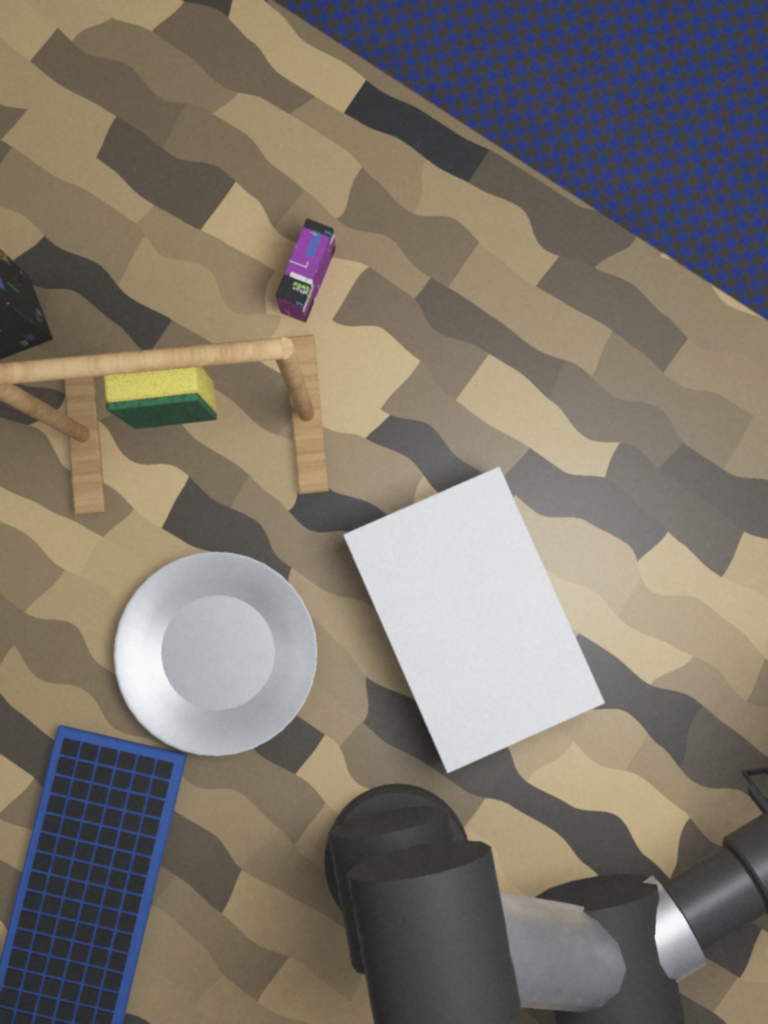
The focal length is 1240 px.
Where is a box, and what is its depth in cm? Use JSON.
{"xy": [473, 619], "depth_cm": 116.0}
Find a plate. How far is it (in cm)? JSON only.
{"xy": [215, 653], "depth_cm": 123.7}
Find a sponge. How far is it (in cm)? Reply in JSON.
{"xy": [161, 397], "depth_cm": 92.1}
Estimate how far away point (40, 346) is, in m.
1.260
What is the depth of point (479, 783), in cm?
123.5
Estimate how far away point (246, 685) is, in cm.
123.5
